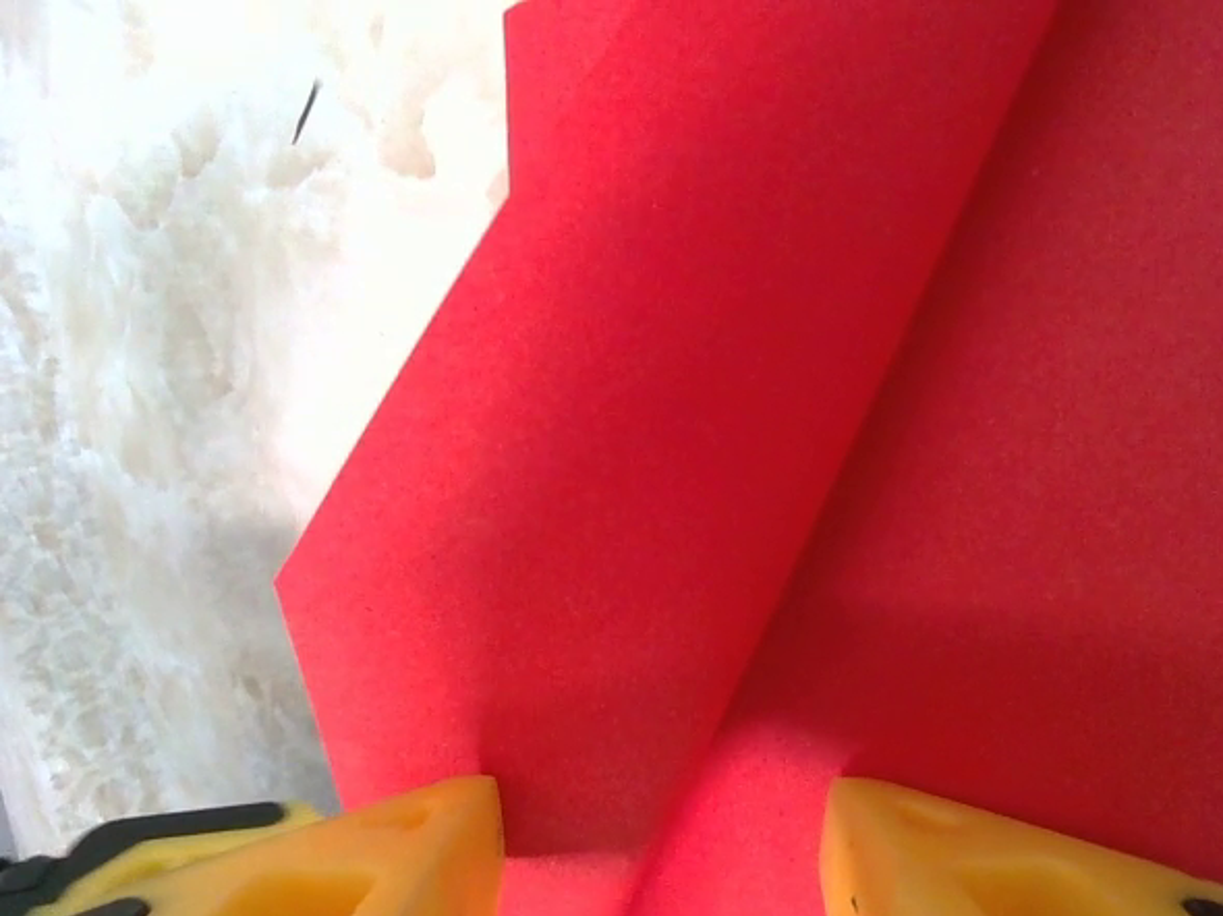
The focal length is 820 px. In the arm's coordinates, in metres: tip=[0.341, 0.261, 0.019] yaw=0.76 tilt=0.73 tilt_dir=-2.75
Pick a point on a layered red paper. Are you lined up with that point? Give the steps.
Layered red paper: pixel (855, 419)
Spot straight below the gripper: (669, 814)
Gap right in the picture ≈ 0.019 m
Gap up in the picture ≈ 0.046 m
Picture right, in the arm's axes = (cos(yaw), sin(yaw)) = (cos(0.76), sin(0.76)) = (0.725, 0.689)
Picture up, in the arm's axes = (-sin(yaw), cos(yaw)) = (-0.689, 0.725)
Move = gap right × picture right + gap up × picture up = 0.019 × (0.725, 0.689) + 0.046 × (-0.689, 0.725) = (-0.018, 0.046) m
New position = tip + move = (0.341, 0.261) + (-0.018, 0.046) = (0.323, 0.307) m
Distance to move = √((-0.018)² + 0.046²) = 0.049 m
Lined up (within 0.02 m)? 0.049 ≥ 0.02, so no
